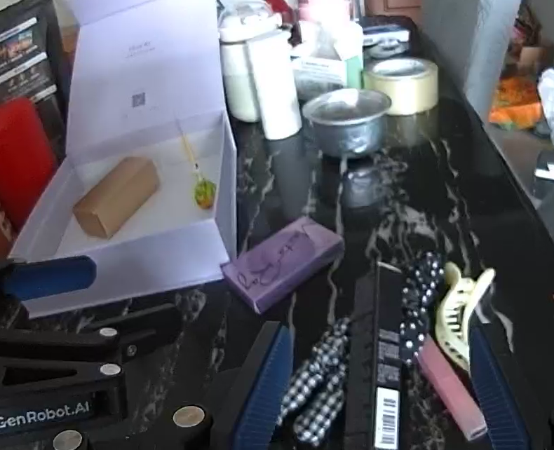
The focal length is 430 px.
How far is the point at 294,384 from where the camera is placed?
9.36 inches

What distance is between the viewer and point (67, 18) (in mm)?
723

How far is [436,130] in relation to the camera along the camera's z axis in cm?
48.1

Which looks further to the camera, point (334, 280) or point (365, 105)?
point (365, 105)

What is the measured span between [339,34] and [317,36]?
0.055m

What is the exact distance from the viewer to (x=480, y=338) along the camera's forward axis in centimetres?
10.1

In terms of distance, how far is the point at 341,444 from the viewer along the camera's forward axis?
224 millimetres

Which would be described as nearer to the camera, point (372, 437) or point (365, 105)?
point (372, 437)

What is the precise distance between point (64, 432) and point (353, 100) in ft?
1.546

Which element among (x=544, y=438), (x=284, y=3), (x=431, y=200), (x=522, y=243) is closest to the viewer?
(x=544, y=438)

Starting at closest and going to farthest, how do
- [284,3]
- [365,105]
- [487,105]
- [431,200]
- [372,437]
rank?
1. [372,437]
2. [431,200]
3. [365,105]
4. [487,105]
5. [284,3]

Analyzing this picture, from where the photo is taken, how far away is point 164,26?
1.774 feet

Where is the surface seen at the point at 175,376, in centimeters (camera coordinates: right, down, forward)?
(-7.6, 10.5, 28.9)

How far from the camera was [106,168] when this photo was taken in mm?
528

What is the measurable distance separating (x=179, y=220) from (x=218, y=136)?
0.133 meters

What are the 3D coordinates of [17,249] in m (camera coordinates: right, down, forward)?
(-0.259, 0.024, 0.371)

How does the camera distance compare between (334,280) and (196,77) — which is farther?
(196,77)

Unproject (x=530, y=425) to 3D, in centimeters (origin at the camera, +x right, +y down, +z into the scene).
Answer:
(4.7, 4.0, 6.7)

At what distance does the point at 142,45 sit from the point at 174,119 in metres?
0.138

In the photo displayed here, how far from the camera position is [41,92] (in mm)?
514

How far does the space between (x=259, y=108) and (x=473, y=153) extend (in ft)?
0.936

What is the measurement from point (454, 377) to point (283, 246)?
0.563 ft

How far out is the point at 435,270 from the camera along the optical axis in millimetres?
276
